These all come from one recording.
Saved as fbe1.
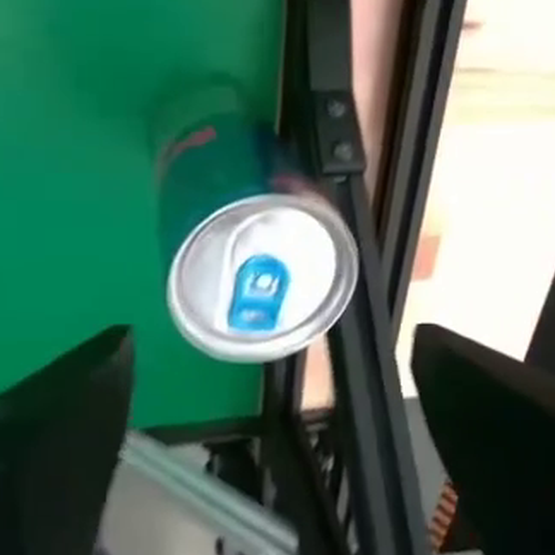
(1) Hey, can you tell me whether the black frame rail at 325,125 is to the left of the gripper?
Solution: No.
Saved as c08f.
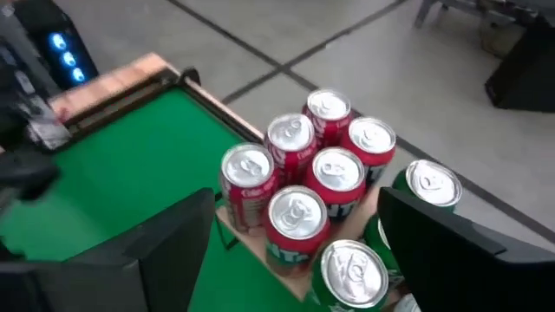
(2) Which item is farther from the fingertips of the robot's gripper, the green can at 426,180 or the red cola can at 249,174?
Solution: green can
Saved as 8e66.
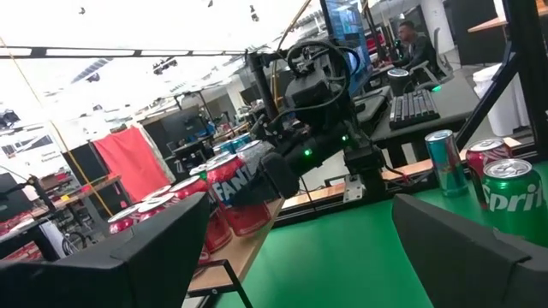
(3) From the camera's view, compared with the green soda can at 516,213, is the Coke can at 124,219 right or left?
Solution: left
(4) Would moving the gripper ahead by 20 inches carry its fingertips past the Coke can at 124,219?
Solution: Yes.
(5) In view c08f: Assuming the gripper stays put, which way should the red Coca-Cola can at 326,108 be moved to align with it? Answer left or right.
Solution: left
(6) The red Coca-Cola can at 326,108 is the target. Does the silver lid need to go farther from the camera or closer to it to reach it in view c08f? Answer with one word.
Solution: farther
